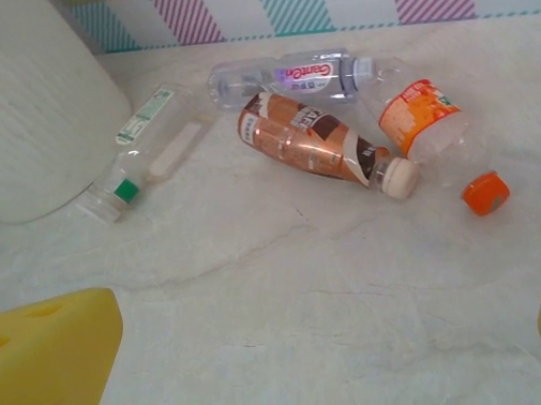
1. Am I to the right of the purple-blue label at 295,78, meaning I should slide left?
yes
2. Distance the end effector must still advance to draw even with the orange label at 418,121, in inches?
9.3 in
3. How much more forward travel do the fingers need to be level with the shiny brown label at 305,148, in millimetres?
250 mm
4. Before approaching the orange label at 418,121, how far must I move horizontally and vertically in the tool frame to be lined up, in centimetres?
7.3 cm to the right and 5.3 cm down
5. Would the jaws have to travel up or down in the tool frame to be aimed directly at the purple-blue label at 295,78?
down
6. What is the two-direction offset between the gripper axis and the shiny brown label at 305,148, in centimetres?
1.6 cm to the left and 8.3 cm down
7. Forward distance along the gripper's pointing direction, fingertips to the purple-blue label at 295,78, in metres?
0.335 m
